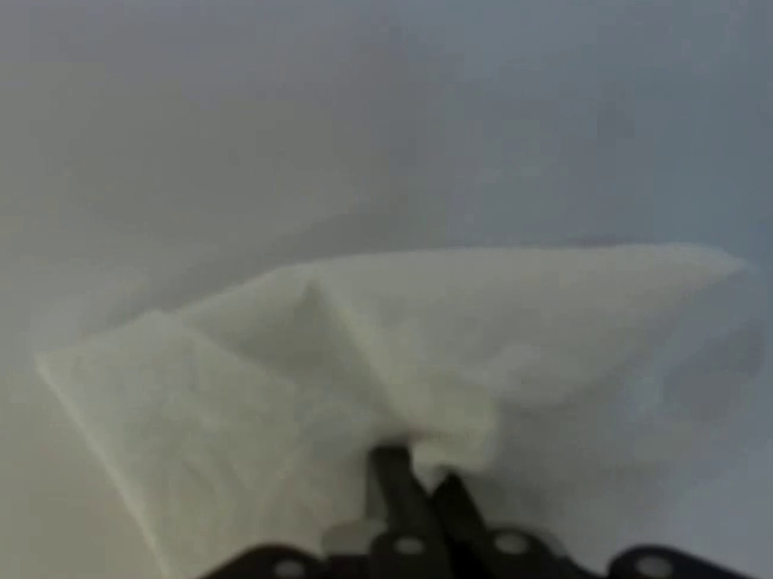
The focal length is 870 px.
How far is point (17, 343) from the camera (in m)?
0.185
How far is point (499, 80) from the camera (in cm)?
17.4
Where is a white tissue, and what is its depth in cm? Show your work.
Location: (553, 362)
Edges: (98, 454), (756, 304)
Span in pixels = sqrt((756 - 98)^2 + (454 - 304)^2) = 675 px
Actual span: about 14.2 cm
Depth = focal length * actual span / span in pixels = 870 * 14.2 / 675 = 18.3 cm
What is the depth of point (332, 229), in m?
0.182
